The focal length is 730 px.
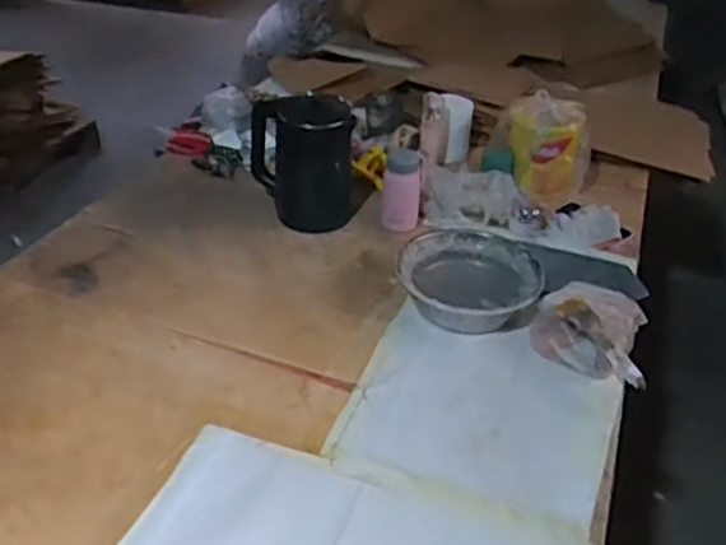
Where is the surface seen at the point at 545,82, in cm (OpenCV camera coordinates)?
(52.1, -54.3, 208.0)

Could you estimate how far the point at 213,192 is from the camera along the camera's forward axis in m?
1.46

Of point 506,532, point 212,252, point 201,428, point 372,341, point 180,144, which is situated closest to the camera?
point 506,532

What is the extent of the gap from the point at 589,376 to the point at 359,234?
1.731ft

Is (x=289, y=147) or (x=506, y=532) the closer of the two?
(x=506, y=532)

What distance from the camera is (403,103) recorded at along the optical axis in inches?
68.32

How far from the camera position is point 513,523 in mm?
851

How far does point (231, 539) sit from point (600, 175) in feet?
3.81

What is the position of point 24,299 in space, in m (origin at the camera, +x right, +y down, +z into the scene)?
(-0.529, 0.043, 1.141)

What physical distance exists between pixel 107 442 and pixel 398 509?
381 mm

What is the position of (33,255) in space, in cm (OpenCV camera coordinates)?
(-57.4, -3.0, 127.2)

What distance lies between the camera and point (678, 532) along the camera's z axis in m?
1.63

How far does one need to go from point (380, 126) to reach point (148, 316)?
0.75m

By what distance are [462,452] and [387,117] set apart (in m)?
0.93

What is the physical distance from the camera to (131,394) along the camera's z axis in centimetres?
100.5

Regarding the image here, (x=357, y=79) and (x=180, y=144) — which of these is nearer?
(x=180, y=144)

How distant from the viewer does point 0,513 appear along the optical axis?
836 mm

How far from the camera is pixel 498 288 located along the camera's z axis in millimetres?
1156

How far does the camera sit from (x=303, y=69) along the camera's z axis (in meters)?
2.04

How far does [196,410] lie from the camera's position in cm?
98.4

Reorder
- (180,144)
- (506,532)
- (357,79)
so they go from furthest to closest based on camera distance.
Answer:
1. (357,79)
2. (180,144)
3. (506,532)

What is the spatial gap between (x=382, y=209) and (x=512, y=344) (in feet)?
1.29

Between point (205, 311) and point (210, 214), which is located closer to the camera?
point (205, 311)
